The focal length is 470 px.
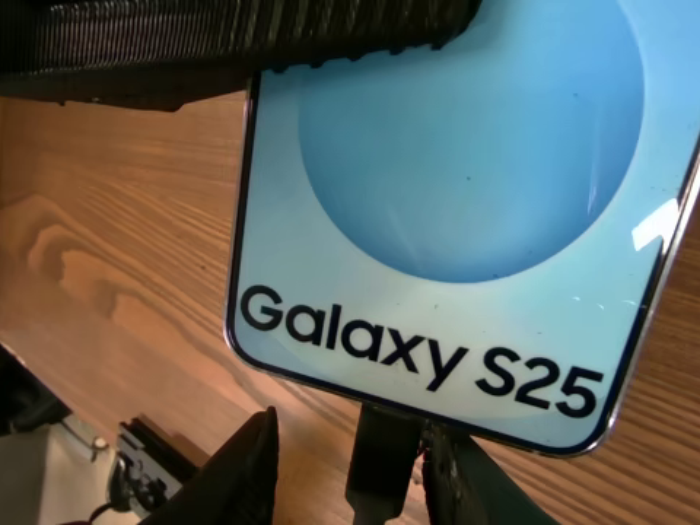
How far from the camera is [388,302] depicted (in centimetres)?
8.0

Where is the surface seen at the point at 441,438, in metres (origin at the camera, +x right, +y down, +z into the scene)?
(0.016, 0.031, 0.083)

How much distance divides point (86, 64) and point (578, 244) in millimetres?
78

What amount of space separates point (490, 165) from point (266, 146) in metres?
0.04

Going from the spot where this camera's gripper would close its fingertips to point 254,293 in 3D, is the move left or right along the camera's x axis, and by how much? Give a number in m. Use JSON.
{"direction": "left", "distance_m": 0.018}

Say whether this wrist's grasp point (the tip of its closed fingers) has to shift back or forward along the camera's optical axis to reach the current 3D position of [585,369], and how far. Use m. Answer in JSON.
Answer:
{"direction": "back", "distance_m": 0.022}

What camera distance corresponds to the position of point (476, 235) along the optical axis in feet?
0.24

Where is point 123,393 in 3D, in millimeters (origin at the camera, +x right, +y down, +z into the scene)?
(-243, 140, 507)

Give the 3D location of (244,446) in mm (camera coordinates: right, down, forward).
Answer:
(-17, 29, 75)

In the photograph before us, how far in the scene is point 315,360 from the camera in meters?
0.09

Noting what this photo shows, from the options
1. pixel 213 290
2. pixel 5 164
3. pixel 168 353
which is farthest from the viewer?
pixel 5 164

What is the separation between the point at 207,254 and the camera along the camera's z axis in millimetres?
415

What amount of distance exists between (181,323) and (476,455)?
1.349ft

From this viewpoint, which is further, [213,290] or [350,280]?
[213,290]

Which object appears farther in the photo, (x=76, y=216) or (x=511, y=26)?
(x=76, y=216)

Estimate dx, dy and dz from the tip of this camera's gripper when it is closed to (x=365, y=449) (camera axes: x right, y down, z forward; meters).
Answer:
(0.002, 0.002, -0.001)

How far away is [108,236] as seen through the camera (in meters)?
0.51

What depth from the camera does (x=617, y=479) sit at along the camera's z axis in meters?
0.24

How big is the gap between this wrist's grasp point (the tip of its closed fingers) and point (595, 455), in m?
0.21

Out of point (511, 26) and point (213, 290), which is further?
point (213, 290)

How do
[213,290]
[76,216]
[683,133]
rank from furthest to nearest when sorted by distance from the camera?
[76,216], [213,290], [683,133]

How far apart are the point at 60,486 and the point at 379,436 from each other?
2989mm

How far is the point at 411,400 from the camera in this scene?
82 mm

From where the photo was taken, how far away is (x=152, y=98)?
3.97 inches

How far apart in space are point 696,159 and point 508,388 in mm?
43

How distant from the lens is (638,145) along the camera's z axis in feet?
0.21
